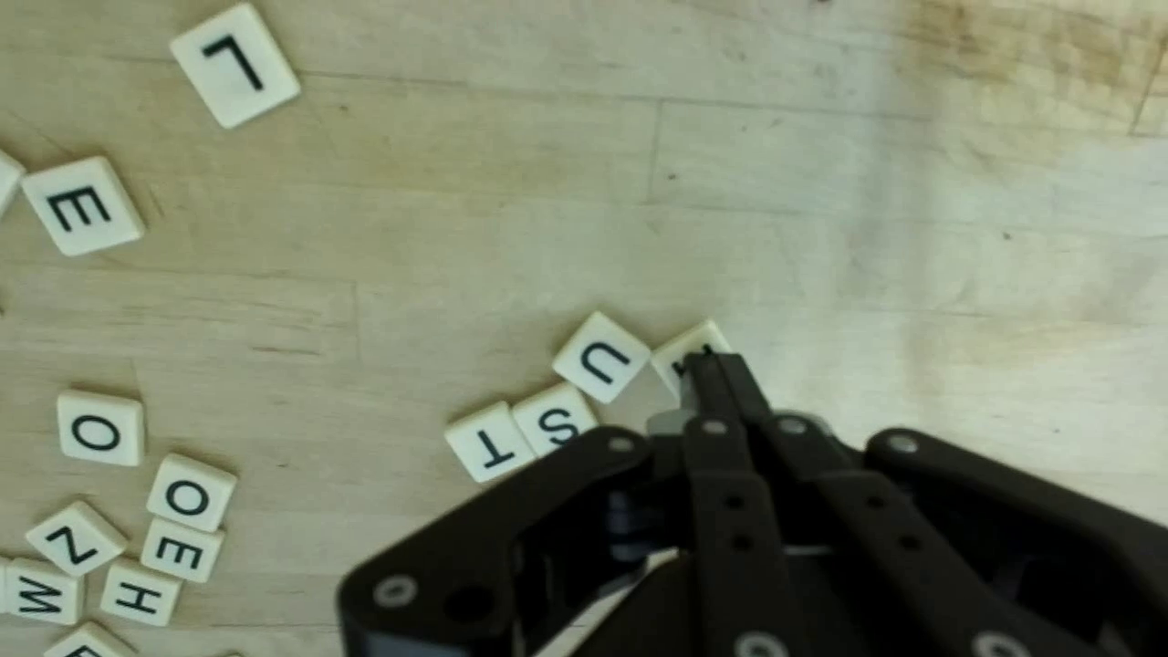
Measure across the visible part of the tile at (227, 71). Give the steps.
True size: about 2.0 cm
Opposite edges: (197, 90), (275, 43)
Size in pixels = sqrt((275 - 197)^2 + (90 - 43)^2) = 91 px
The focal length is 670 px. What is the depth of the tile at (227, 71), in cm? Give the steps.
Depth = focal length * true size / size in pixels = 670 * 2.0 / 91 = 14.7 cm
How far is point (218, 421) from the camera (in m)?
0.175
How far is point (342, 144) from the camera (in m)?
0.147
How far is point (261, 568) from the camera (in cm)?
19.6
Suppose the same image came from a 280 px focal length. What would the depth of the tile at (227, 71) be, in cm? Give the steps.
Depth = focal length * true size / size in pixels = 280 * 2.0 / 91 = 6.2 cm
